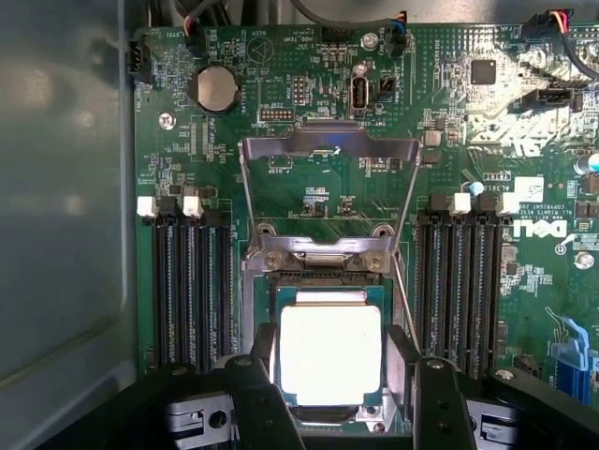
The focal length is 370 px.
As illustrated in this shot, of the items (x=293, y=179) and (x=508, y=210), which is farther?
(x=293, y=179)

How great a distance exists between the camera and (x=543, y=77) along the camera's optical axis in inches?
6.45

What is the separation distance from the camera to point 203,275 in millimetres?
173

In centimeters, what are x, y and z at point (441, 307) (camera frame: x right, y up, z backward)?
(6.5, -3.6, -16.9)

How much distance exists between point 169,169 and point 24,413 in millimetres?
108

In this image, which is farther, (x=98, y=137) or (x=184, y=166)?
(x=184, y=166)

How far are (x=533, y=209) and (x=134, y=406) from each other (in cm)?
17.5

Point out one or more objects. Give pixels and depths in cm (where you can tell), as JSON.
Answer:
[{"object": "cpu cover", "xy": [328, 141], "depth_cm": 11.7}, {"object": "thin wire lever", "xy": [404, 292]}, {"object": "green motherboard", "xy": [309, 197], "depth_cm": 17.2}]

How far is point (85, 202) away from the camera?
143mm

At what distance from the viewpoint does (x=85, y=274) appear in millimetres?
144

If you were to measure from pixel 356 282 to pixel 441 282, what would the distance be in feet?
0.129

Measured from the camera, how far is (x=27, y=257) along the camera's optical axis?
0.114m

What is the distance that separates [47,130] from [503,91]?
184mm

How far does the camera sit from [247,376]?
3.84 inches

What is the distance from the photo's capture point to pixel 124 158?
170mm

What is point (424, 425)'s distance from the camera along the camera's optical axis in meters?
0.075

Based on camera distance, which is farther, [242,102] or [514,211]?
[242,102]

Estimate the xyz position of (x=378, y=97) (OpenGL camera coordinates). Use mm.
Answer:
(36, 59, -165)
